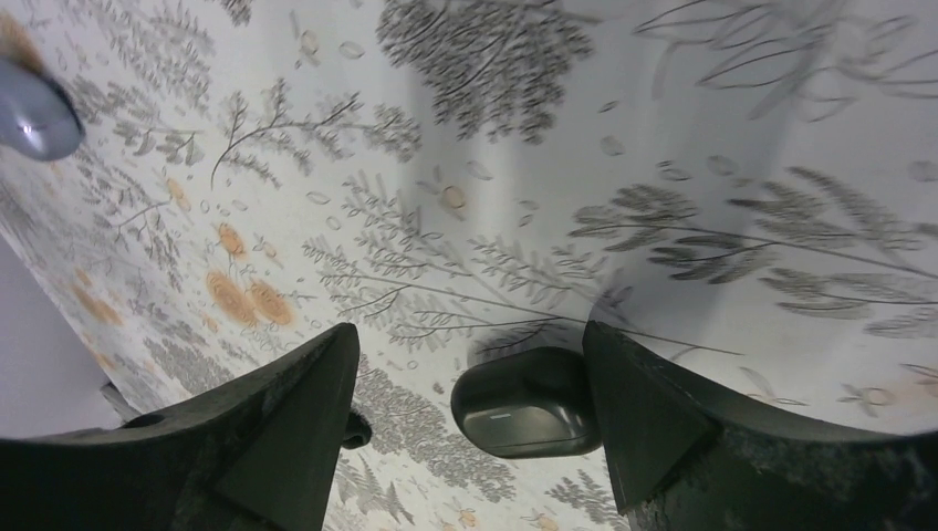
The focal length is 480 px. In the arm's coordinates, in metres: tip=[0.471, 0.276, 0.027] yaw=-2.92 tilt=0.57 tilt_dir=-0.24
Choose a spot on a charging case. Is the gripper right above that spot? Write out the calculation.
Charging case: pixel (525, 402)
Going straight down, the gripper lands at: (500, 293)
Offset right in the picture ≈ 0.021 m
Offset up in the picture ≈ -0.021 m
Picture right, in the arm's axes = (cos(yaw), sin(yaw)) = (cos(-2.92), sin(-2.92)) = (-0.976, -0.220)
Picture up, in the arm's axes = (-sin(yaw), cos(yaw)) = (0.220, -0.976)
Move = offset right * picture right + offset up * picture up = 0.021 * (-0.976, -0.220) + (-0.021) * (0.220, -0.976) = (-0.025, 0.016) m
Target = tip + move = (0.471, 0.276) + (-0.025, 0.016) = (0.446, 0.292) m
Distance to move = sqrt((-0.025)^2 + 0.016^2) = 0.030 m
Lined up (within 0.02 m)? 0.030 >= 0.02, so no
